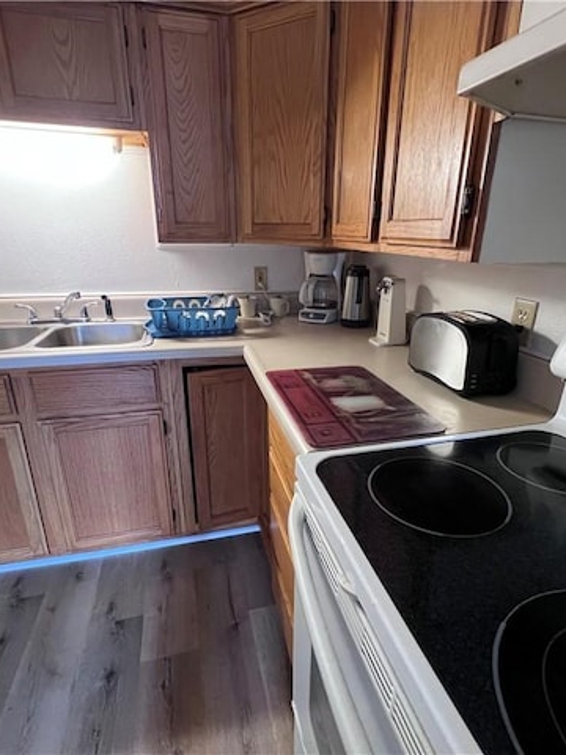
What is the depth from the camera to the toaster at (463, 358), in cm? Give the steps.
Opposite edges: (408, 353), (519, 353)
Real size across the line of sight: about 28.4 cm
Apparent size = 519 - 408 = 111 px
Focal length: about 410 px
Distance from the camera = focal length * real size / apparent size = 410 * 28.4 / 111 = 104.9 cm
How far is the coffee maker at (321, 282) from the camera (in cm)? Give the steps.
Opposite edges: (324, 250), (317, 323)
Real size across the line of sight: about 34.2 cm
Apparent size = sqrt((324 - 317)^2 + (323 - 250)^2) = 73 px
Distance from the camera = focal length * real size / apparent size = 410 * 34.2 / 73 = 192.1 cm
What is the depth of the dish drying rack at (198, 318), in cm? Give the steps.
Opposite edges: (147, 320), (239, 314)
Real size across the line of sight: about 37.4 cm
Apparent size = sqrt((239 - 147)^2 + (320 - 314)^2) = 92 px
Distance from the camera = focal length * real size / apparent size = 410 * 37.4 / 92 = 166.7 cm
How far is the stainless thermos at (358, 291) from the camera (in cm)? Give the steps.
Opposite edges: (359, 264), (355, 327)
Real size across the line of sight: about 27.3 cm
Apparent size = sqrt((359 - 355)^2 + (327 - 264)^2) = 63 px
Distance from the camera = focal length * real size / apparent size = 410 * 27.3 / 63 = 177.7 cm
